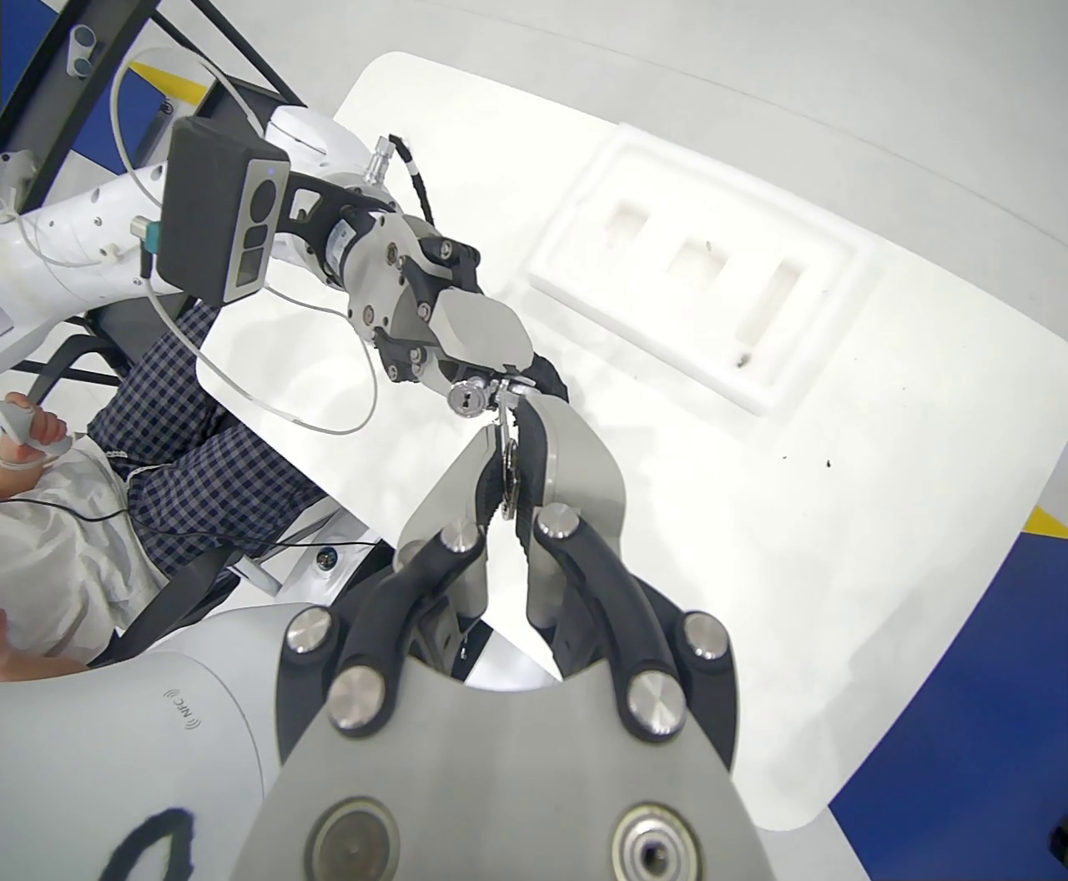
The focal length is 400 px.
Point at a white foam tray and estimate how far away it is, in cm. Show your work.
Location: (732, 279)
Opposite edges: (650, 353), (751, 177)
Size in pixels = √((751 - 650)² + (353 - 177)²) = 203 px
Physical size ≈ 22.0 cm
Depth = focal length × physical size / size in pixels = 400 × 22.0 / 203 = 43.3 cm
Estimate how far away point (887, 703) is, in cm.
36.7
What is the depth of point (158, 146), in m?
1.478
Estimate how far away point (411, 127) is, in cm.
53.9
